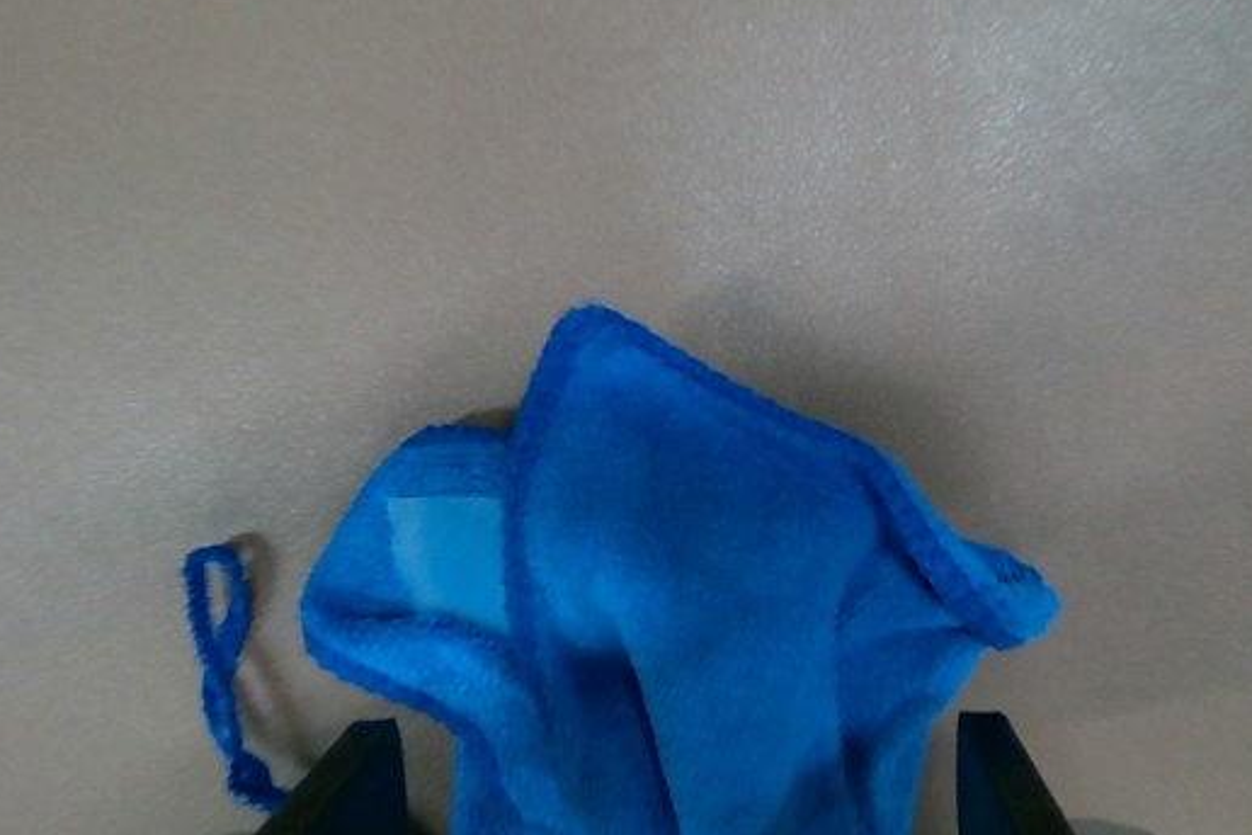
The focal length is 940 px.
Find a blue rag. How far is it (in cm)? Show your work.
Position in the image: (685, 617)
Edge pixels: (335, 535), (908, 833)
Apparent size = √((908 - 335)² + (833 - 535)²) = 646 px
Actual size ≈ 10.2 cm
Depth = focal length · actual size / apparent size = 940 · 10.2 / 646 = 14.8 cm
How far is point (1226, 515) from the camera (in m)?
0.157
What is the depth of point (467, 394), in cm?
16.2
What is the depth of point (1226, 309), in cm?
15.3
